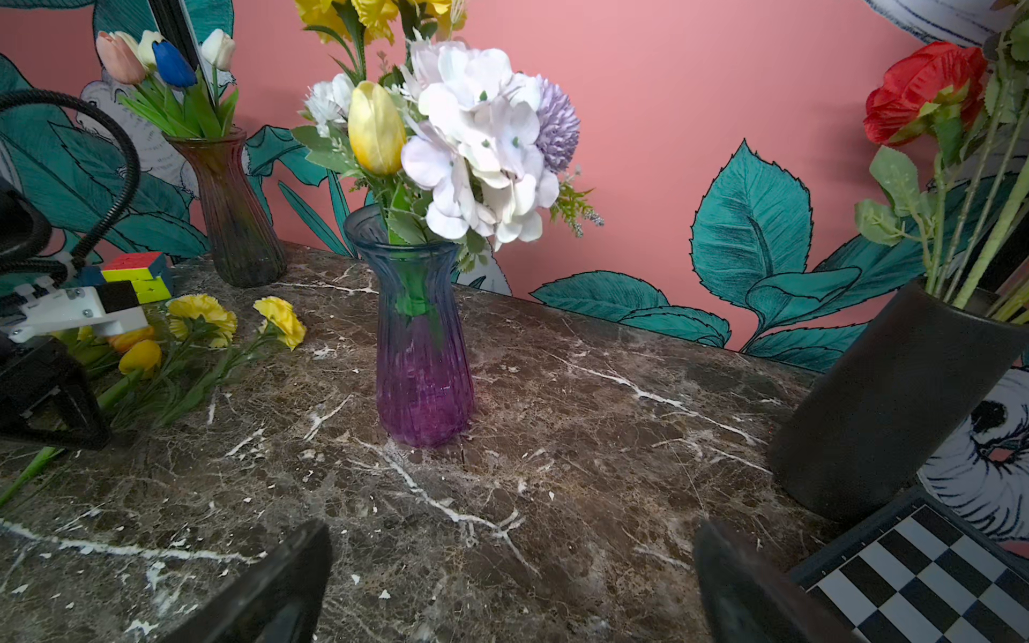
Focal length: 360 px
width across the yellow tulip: 31 millimetres
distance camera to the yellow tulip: 202 millimetres
